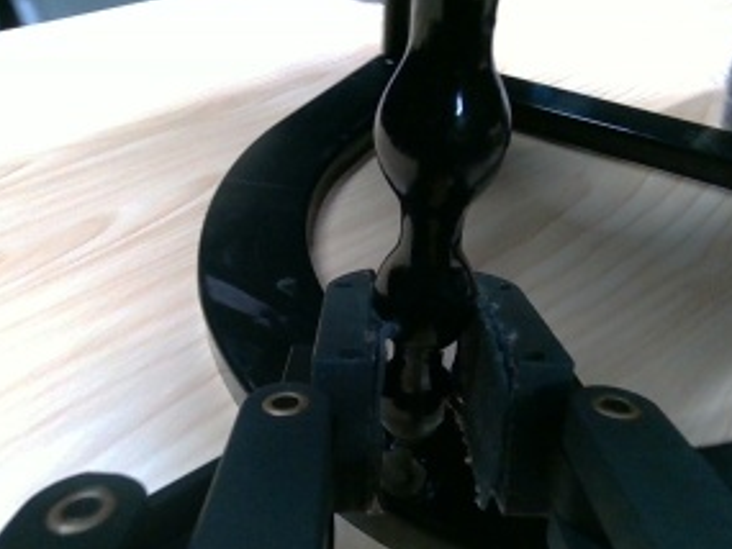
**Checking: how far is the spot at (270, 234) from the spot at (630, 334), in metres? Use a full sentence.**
In the real scene, the spot at (270, 234) and the spot at (630, 334) are separated by 0.126 m, point to point.

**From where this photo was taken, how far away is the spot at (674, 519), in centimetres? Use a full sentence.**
From the viewpoint of this photo, the spot at (674, 519) is 5.2 cm away.

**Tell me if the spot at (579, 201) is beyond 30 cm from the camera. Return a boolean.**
False

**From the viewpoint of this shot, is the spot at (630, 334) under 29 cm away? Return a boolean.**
True

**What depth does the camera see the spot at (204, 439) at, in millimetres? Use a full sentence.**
From where the picture was taken, the spot at (204, 439) is about 156 mm away.

